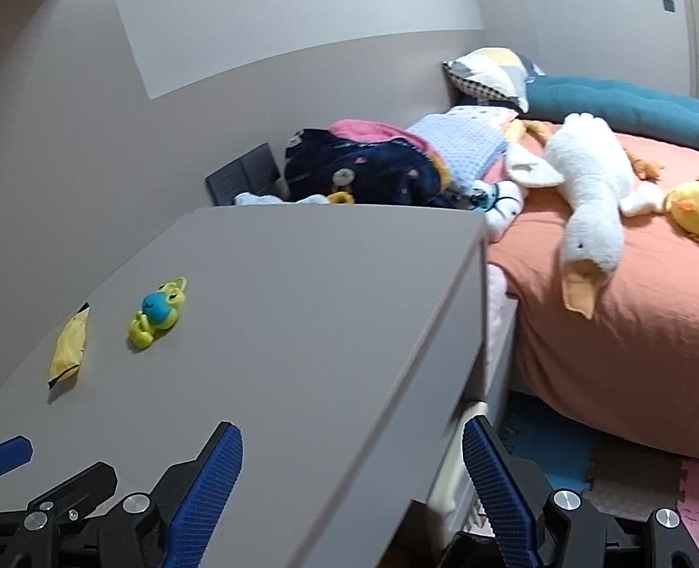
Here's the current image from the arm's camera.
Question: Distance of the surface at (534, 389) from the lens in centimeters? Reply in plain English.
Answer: It's about 80.9 centimetres away.

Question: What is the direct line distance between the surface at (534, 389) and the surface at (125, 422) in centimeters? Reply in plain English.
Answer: Estimated: 85.0 centimetres.

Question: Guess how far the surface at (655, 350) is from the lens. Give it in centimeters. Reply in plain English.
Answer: I'd estimate 57.4 centimetres.

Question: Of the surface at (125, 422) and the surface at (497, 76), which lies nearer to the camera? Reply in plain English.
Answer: The surface at (125, 422), it seems.

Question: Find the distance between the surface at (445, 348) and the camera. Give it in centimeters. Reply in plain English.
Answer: Approximately 31.3 centimetres.

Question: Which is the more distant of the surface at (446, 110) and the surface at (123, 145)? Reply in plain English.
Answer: The surface at (446, 110), I'd say.

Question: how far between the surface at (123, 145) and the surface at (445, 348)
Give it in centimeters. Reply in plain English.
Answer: Around 54.5 centimetres.

